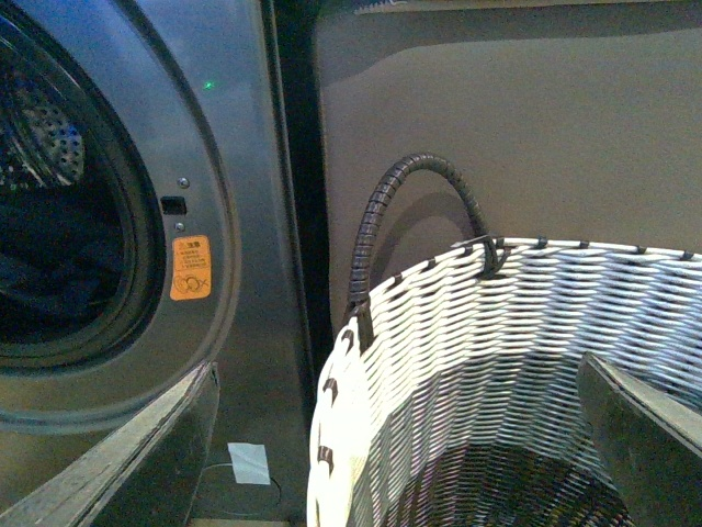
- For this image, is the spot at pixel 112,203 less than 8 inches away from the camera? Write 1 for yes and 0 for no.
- 0
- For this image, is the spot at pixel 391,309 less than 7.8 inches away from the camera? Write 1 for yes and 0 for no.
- 0
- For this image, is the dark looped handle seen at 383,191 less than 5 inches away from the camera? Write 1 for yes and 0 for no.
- 0
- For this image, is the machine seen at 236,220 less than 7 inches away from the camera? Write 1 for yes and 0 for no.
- 0
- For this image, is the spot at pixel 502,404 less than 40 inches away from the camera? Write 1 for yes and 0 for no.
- 1
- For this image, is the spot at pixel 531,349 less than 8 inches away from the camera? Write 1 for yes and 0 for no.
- 0
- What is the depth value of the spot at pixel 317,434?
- 7.6 inches.
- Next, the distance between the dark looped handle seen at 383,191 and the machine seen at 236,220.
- 5.3 inches.
